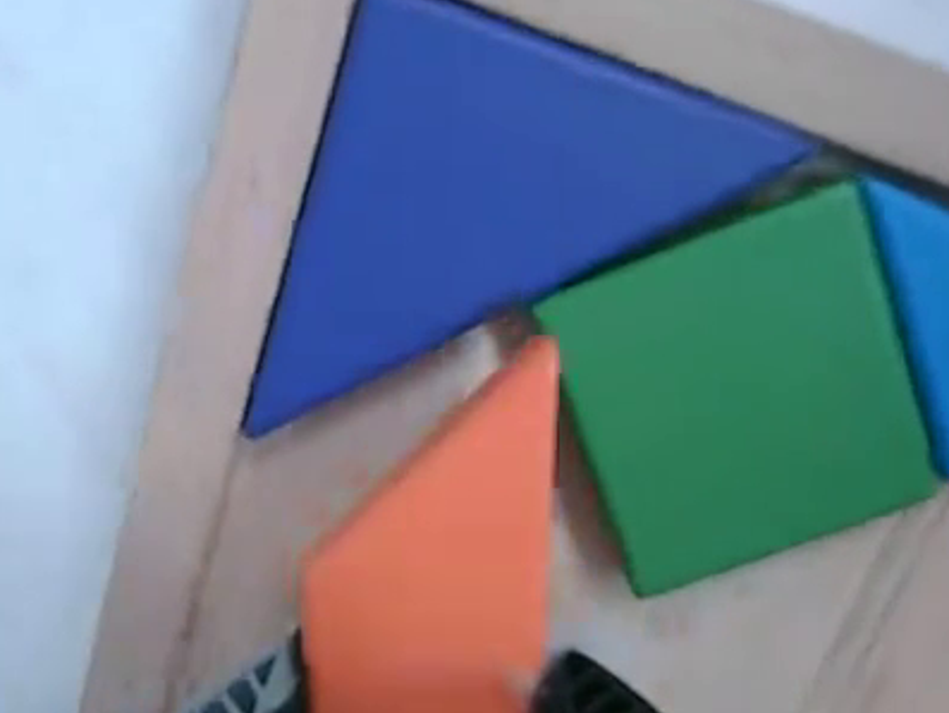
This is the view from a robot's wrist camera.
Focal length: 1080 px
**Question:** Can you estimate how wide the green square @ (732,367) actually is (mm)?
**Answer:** 33 mm.

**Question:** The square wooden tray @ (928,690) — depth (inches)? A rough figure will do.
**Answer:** 5 in.

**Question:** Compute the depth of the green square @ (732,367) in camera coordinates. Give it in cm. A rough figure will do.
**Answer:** 11 cm.

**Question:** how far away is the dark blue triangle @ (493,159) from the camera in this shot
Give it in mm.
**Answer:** 108 mm.

